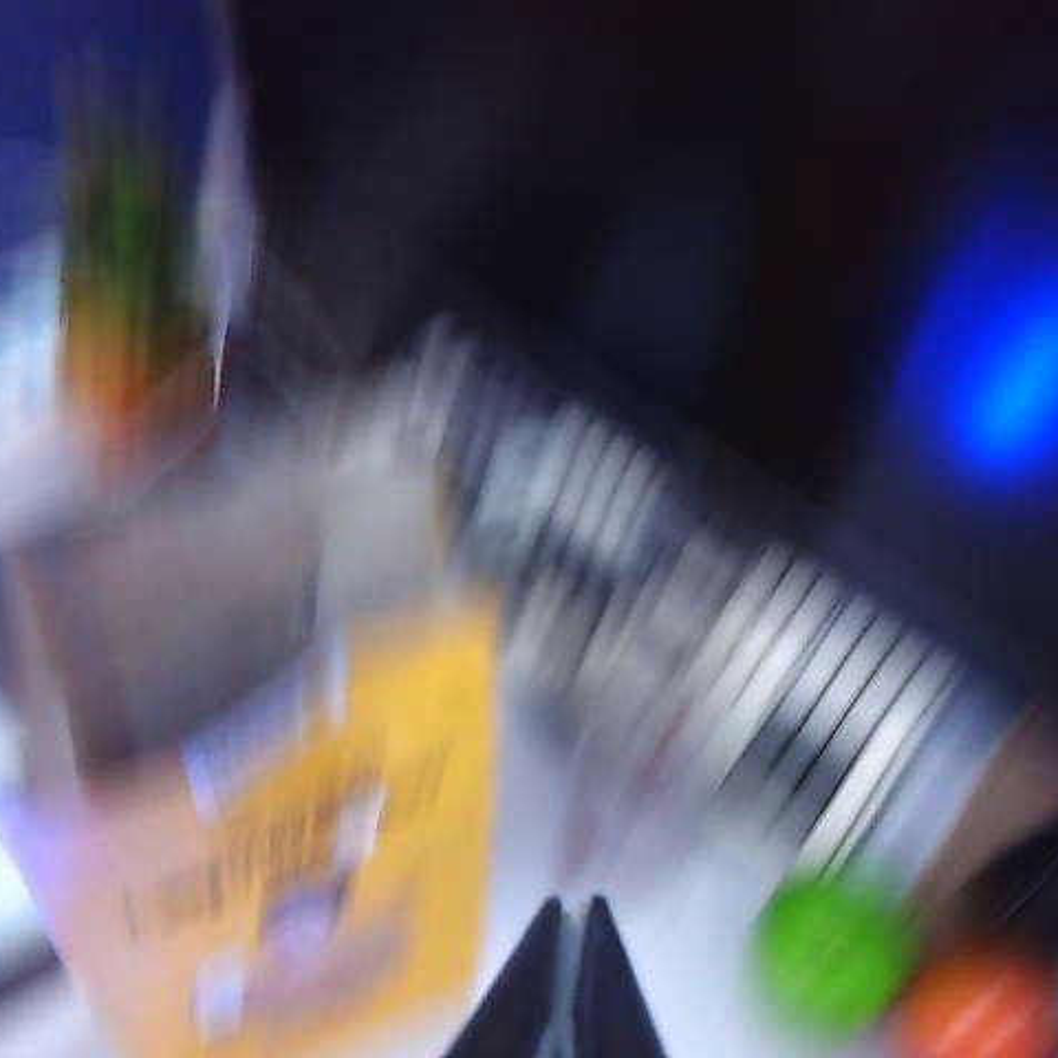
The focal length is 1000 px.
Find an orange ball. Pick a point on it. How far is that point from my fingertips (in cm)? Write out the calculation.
Where the fingertips would meet: at (573, 916), depth ≈ 9.6 cm
Orange ball: at (979, 1001), depth ≈ 48.9 cm
Ahead = object depth − fingertip depth = 48.9 − 9.6 = 39.3 cm
Right of the fingertips ≈ 16.1 cm
Down from the fingertips ≈ 19.4 cm
Total distance = √(ahead² + right² + down²) = √(39.3² + 16.1² + 19.4²) = 46.7 cm
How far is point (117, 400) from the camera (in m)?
0.649
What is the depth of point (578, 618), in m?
0.609
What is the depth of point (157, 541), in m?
0.321
